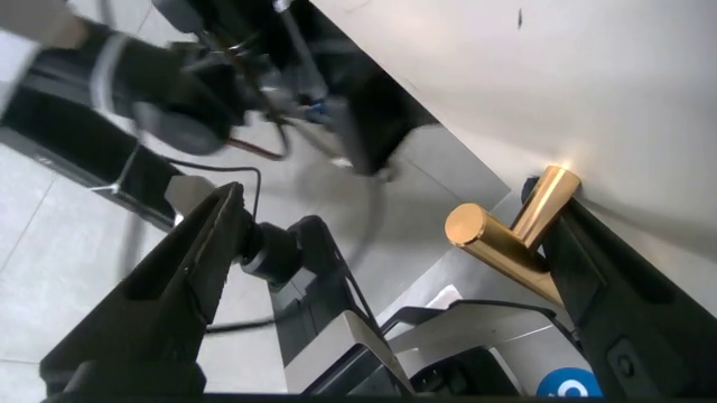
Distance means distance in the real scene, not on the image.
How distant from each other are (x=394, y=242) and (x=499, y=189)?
28.2 centimetres

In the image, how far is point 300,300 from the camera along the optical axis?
521 millimetres

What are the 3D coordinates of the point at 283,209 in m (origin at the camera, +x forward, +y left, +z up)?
(0.750, 0.150, -0.018)

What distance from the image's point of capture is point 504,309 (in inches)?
22.69

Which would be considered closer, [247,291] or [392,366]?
[392,366]

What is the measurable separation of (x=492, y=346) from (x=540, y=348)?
0.072 m

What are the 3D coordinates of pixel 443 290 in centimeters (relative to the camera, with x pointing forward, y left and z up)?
(95.3, -22.4, -23.4)

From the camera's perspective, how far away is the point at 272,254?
52.5 centimetres

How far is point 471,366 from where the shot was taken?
0.567 meters

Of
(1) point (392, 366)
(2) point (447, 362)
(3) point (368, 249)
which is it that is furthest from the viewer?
(3) point (368, 249)

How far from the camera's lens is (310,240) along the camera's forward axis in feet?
1.887

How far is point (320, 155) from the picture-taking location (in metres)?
0.690

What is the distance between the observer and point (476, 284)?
891 mm

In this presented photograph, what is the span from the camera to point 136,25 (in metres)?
0.492

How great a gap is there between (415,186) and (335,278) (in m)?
0.353

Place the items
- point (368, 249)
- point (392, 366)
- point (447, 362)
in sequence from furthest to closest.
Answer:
point (368, 249), point (447, 362), point (392, 366)

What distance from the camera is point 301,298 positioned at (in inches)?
20.53

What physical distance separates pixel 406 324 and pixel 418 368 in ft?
0.379

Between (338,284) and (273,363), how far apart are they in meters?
0.594

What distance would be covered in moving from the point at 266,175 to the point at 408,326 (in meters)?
0.405

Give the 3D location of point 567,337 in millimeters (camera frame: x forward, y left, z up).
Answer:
(498, -289, -188)

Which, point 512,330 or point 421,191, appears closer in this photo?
point 512,330

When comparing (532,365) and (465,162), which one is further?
(465,162)
